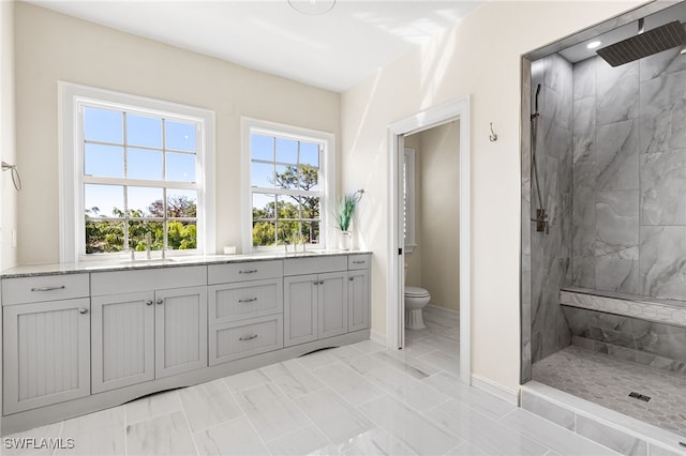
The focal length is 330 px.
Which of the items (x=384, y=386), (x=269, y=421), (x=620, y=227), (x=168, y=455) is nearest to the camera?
(x=168, y=455)

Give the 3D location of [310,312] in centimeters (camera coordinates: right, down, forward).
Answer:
(-31, 79, 312)

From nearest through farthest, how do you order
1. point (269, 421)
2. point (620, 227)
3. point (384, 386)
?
point (269, 421) < point (384, 386) < point (620, 227)

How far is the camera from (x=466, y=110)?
2.51m

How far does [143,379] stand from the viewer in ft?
7.63

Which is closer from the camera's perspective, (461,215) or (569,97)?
(461,215)

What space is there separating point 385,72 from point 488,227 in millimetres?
1903

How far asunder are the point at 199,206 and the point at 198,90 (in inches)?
41.7

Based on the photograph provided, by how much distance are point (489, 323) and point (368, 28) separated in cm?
248

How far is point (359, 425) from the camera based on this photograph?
2.00 meters

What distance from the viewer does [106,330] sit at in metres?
2.22

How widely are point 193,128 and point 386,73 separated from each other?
1.94 meters

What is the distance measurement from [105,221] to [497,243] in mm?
3061

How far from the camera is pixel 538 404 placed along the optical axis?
2074mm

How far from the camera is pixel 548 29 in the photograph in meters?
2.05

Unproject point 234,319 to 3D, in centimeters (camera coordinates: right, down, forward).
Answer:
(-89, 75, 272)

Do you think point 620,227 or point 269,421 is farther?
point 620,227

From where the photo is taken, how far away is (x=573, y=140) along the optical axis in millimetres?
3227

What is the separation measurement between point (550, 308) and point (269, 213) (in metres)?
2.84

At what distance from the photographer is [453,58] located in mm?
2621

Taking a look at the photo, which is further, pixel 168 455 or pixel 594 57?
pixel 594 57

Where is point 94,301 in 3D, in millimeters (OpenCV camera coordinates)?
(-1617, 478, 2172)

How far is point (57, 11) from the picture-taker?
8.09 feet
